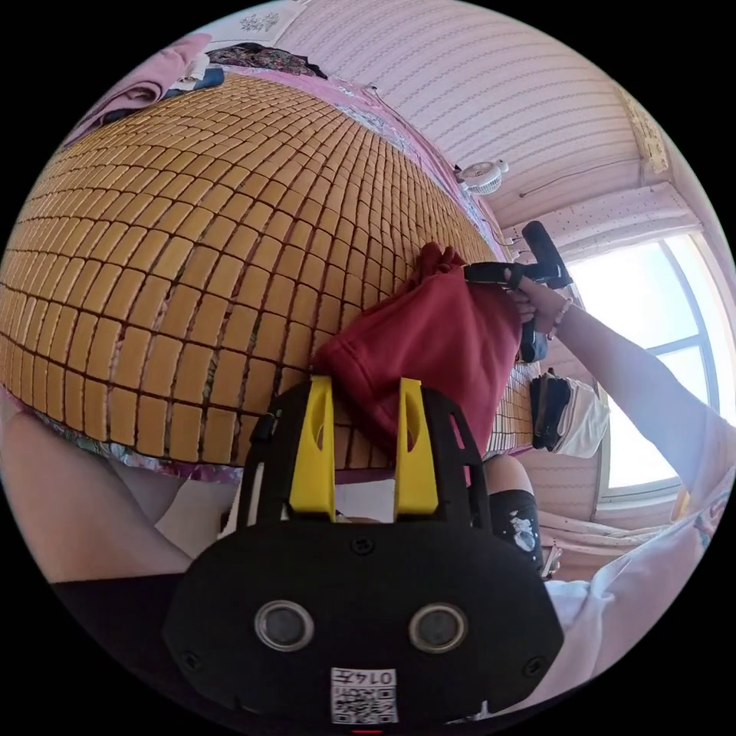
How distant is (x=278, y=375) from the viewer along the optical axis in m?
0.142

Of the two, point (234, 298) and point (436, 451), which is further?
point (234, 298)

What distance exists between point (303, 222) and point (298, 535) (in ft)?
0.769

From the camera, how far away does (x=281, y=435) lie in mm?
80

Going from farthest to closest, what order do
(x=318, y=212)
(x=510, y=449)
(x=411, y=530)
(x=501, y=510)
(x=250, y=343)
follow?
(x=510, y=449)
(x=501, y=510)
(x=318, y=212)
(x=250, y=343)
(x=411, y=530)

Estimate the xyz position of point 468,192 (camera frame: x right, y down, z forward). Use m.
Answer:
(0.502, -0.942, 0.799)

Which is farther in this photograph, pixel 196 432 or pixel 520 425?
pixel 520 425

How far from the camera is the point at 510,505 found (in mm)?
276

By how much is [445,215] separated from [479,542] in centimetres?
65.5

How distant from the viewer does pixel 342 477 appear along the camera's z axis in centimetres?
16.0

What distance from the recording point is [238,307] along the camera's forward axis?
129mm

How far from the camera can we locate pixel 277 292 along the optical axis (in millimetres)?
149

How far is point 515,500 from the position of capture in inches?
11.13

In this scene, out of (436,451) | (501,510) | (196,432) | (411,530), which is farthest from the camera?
(501,510)

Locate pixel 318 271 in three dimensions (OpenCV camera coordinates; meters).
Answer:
(-0.046, -0.093, 0.176)

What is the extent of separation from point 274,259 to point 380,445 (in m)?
0.178

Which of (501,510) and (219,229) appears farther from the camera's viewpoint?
(501,510)

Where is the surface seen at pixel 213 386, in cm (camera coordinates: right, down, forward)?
(-9.7, 0.7, 11.3)

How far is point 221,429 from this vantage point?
112 mm

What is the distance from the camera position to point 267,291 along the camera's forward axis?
145 mm

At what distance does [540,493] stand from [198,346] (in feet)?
5.988

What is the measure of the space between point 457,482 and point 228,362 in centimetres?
14.1

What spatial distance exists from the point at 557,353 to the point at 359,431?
171.6 cm
